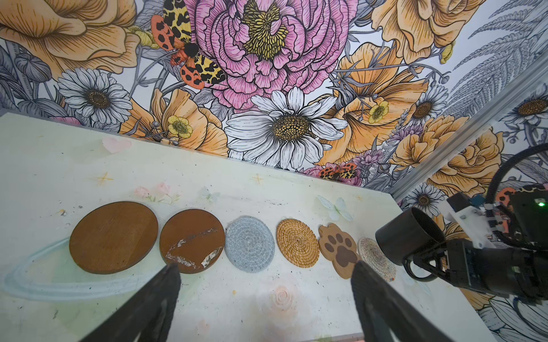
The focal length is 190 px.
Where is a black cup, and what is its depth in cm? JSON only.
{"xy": [411, 233], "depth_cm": 37.7}
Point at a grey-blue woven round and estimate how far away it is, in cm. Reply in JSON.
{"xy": [250, 246], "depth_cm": 37.5}
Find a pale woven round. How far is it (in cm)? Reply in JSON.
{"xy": [297, 242], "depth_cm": 42.7}
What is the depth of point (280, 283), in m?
0.355
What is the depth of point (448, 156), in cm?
67.1
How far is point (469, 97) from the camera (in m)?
0.562
